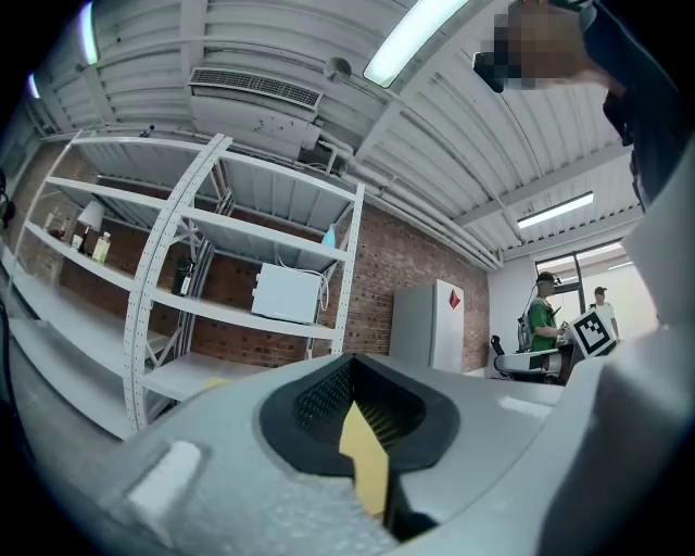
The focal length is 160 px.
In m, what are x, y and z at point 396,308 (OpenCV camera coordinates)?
(0.492, 0.375, 1.618)

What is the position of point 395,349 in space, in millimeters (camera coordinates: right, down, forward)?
(456, 745, 1471)

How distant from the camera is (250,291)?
1189mm

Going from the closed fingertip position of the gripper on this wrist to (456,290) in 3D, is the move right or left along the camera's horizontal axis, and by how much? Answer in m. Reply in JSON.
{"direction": "right", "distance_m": 1.029}

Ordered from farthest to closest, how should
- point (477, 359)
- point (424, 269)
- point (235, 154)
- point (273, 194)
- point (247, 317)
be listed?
point (477, 359)
point (424, 269)
point (273, 194)
point (235, 154)
point (247, 317)

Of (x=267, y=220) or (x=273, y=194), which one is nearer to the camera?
(x=273, y=194)

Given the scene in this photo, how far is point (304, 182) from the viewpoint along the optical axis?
0.88 metres

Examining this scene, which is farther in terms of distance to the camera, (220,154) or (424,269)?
(424,269)

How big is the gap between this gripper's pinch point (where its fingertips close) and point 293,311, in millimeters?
688

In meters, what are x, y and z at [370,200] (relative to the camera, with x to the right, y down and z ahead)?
(0.268, -0.877, 1.887)

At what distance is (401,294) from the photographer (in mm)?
1621

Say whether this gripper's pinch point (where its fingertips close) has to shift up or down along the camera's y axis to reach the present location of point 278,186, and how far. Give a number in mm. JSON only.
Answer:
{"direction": "up", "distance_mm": 618}

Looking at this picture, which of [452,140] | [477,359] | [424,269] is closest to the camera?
[452,140]

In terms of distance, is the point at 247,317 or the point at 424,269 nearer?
the point at 247,317

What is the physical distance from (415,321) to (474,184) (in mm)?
1893

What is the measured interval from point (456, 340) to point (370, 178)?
1773mm

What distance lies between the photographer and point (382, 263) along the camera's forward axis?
6.024 feet

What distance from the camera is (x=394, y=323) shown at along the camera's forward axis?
1.59 m

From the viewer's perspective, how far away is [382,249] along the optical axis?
6.150ft

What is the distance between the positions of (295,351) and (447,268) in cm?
247.2

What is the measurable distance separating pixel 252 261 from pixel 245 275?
139 mm

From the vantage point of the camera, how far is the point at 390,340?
1567 millimetres

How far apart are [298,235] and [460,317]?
1.73 meters

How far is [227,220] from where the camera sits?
648 millimetres

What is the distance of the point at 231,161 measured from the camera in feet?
2.35

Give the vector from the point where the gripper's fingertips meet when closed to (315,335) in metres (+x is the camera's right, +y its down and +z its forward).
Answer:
(-0.164, 0.240, 0.621)

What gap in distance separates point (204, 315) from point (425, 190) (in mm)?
2526
